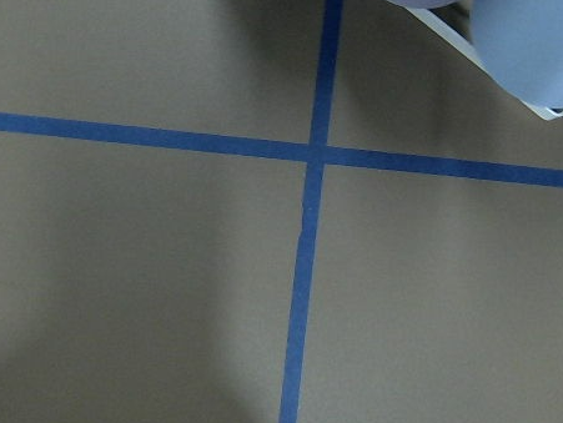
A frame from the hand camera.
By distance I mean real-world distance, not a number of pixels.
The direct distance between pixel (260,419) and pixel (366,142) works out to 168mm.
Pixel (366,142) lies at roughly 324mm from the camera.
Pixel (308,240) has a depth from the camera of 326mm.
Pixel (260,419) appears at a camera distance of 327mm.
The z-distance from the camera to pixel (519,247) is 322mm.
The picture puts pixel (342,362) at a depth of 326mm.
The camera is separated from pixel (119,404) by 330mm.
